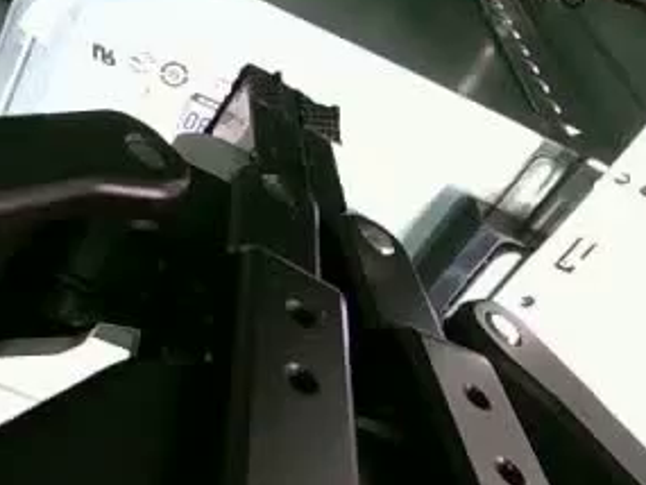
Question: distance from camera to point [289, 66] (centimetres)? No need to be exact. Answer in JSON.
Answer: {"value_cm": 21}

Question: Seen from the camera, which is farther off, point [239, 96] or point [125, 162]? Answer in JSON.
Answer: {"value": "point [239, 96]"}

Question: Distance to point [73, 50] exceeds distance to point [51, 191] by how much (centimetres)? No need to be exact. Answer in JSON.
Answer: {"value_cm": 11}

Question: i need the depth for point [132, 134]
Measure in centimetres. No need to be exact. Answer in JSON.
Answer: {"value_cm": 11}

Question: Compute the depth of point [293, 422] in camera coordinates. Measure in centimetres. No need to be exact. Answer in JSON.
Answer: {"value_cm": 8}

